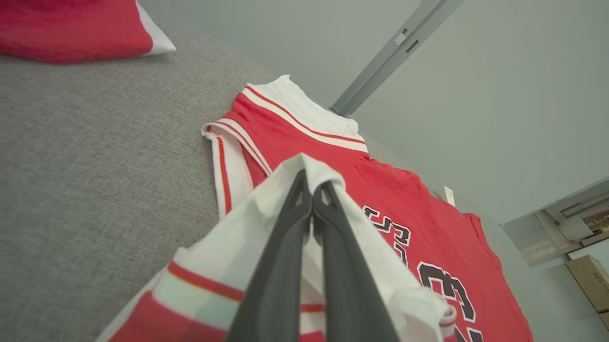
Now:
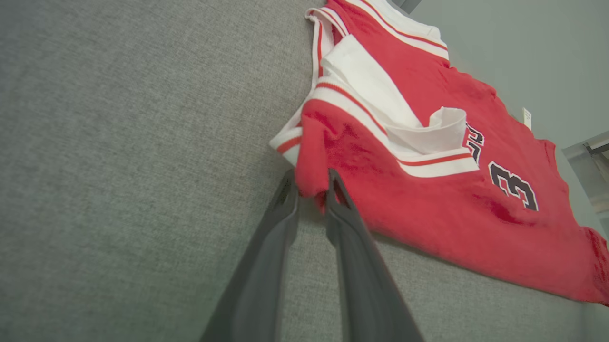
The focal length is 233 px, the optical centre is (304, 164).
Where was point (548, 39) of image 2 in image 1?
[488, 134]
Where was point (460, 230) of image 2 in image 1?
out of view
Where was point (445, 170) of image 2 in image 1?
out of view
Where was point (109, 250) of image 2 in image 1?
out of view
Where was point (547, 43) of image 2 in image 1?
[487, 137]
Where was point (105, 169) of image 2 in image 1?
out of view
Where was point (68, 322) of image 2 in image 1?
out of view
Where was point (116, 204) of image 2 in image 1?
out of view
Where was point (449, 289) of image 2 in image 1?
out of view
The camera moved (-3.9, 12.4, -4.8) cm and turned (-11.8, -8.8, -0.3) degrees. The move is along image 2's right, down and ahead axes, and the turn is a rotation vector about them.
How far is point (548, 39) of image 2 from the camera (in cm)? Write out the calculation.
In image 1: (488, 134)
Lens distortion: too large to triangulate
Depth by eye ≈ 54.0 cm
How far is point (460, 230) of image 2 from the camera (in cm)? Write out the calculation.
In image 1: out of view, so can't triangulate
Depth by eye ≈ 17.2 cm
